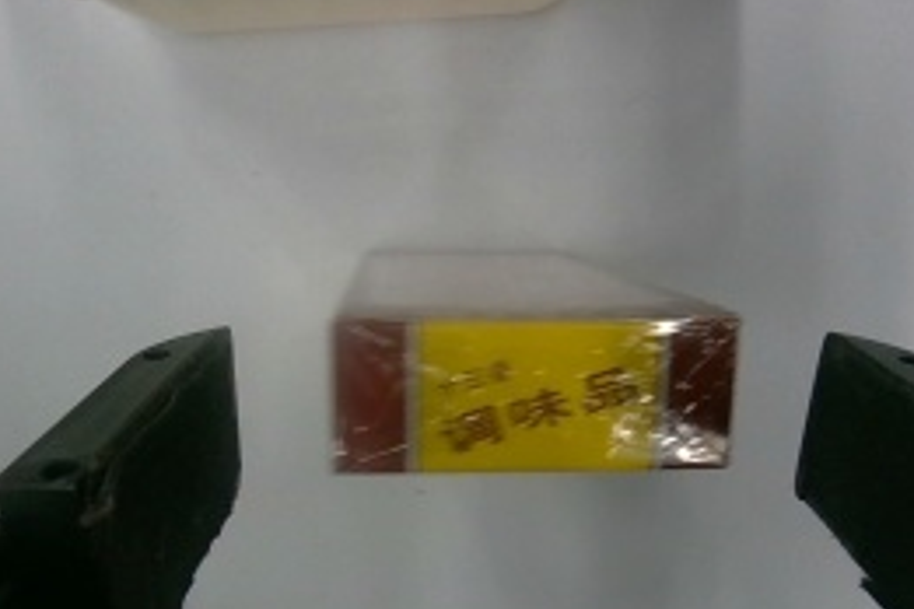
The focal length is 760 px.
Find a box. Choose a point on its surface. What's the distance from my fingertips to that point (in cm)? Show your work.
Where the fingertips would meet: at (503, 386), depth ≈ 11.2 cm
Box: at (520, 365), depth ≈ 10.8 cm
Ahead = object depth - fingertip depth = 10.8 - 11.2 = -0.4 cm
Right of the fingertips ≈ 0.2 cm
Down from the fingertips ≈ -0.3 cm
Total distance = sqrt(ahead^2 + right^2 + down^2) = sqrt((-0.4)^2 + 0.2^2 + (-0.3)^2) = 0.5 cm
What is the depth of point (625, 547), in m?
0.25
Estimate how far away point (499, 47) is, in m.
0.22
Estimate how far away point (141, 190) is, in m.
0.22
